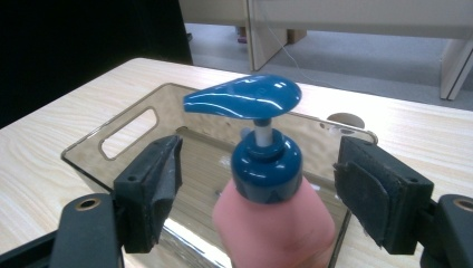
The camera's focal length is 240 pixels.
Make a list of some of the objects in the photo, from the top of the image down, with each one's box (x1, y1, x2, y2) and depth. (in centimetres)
- pink pump bottle: [184, 76, 335, 268], 12.4 cm
- transparent brown plastic bin: [61, 84, 377, 267], 24.3 cm

